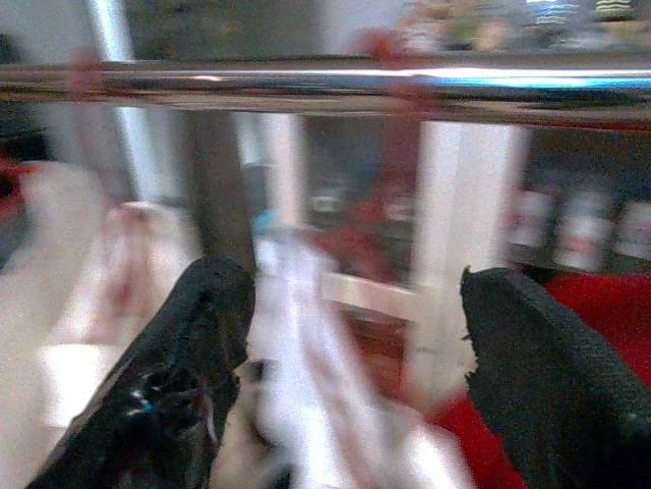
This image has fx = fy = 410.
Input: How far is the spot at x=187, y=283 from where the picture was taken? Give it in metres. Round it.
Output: 0.08 metres.
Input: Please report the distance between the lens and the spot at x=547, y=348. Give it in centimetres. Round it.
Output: 7 centimetres.
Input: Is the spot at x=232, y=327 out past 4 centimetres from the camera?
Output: Yep.
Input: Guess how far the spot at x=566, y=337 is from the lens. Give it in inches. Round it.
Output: 3 inches.
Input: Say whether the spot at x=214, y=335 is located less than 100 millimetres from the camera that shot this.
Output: Yep.
